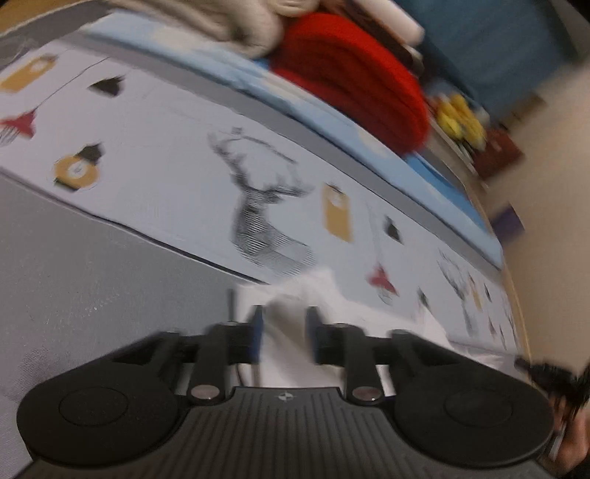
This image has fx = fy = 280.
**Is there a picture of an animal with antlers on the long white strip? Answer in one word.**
Yes

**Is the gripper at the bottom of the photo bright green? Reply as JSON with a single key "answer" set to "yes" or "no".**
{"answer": "no"}

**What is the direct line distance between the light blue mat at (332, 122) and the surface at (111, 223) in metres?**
Roughly 0.582 m.

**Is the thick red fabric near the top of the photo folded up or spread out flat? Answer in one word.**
Folded

